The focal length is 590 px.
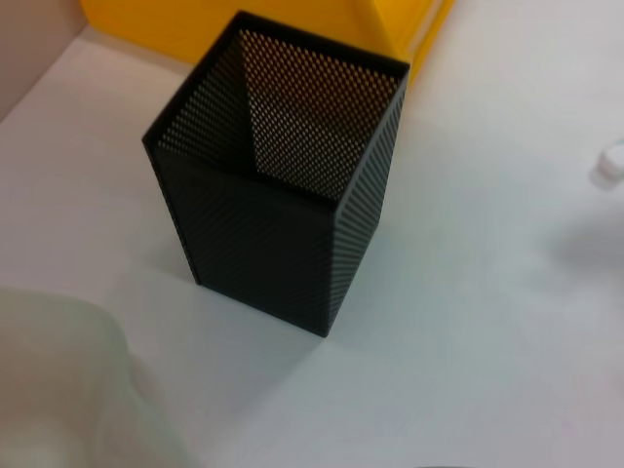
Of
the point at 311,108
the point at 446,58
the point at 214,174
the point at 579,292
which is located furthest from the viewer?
the point at 446,58

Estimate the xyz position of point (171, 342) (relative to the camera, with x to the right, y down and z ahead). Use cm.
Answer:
(-6.3, 5.0, 27.9)

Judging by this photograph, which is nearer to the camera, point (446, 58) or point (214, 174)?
point (214, 174)

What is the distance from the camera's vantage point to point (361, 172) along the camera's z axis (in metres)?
0.205

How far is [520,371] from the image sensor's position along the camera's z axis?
272 millimetres

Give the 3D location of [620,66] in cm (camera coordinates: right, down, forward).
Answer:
(19.5, -10.5, 36.9)

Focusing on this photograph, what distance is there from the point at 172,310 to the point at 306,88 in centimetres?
12.4

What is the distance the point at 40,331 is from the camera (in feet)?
0.770

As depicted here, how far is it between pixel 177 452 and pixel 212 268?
0.285 feet

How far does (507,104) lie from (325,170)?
0.135 m

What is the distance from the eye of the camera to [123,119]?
350mm

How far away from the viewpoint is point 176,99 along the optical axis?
210mm

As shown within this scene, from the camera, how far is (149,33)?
36.1 cm

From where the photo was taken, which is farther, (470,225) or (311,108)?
(470,225)

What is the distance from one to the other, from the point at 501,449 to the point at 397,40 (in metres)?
0.196

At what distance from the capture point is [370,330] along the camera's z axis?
0.282 m

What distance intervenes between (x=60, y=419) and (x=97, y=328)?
0.050 metres

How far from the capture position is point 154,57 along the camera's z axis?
1.233ft

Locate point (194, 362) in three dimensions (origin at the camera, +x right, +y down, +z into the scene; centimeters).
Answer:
(-5.1, 5.8, 27.4)

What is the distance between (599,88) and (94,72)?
307 mm

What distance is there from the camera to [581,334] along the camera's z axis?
281mm

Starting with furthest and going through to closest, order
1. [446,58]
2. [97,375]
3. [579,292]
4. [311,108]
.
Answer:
1. [446,58]
2. [579,292]
3. [311,108]
4. [97,375]

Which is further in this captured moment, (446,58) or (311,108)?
(446,58)
